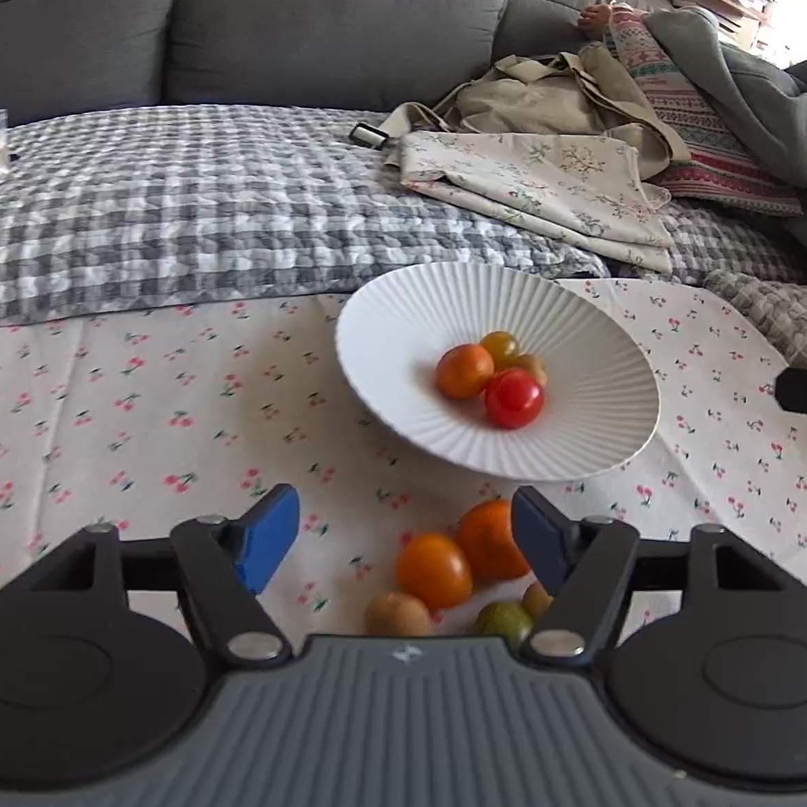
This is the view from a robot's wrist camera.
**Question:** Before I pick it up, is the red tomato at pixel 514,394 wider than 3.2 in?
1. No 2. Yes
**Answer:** 1

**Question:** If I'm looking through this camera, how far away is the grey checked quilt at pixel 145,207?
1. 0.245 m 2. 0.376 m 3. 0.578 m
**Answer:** 2

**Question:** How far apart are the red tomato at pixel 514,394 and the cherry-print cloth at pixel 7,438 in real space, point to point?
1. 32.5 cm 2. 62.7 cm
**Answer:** 1

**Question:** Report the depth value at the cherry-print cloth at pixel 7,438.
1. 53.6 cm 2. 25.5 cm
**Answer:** 2

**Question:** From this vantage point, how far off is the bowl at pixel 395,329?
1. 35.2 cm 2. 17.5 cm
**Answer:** 1

